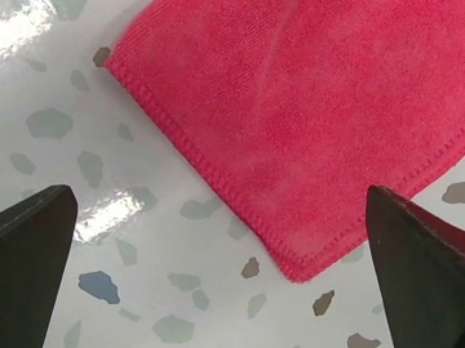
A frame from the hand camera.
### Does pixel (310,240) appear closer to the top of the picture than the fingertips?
No.

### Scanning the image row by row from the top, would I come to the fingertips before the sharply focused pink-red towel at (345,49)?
No.

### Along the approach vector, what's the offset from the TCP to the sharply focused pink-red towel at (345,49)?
0.09 m from the fingertips.

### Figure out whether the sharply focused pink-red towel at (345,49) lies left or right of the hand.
The answer is right.

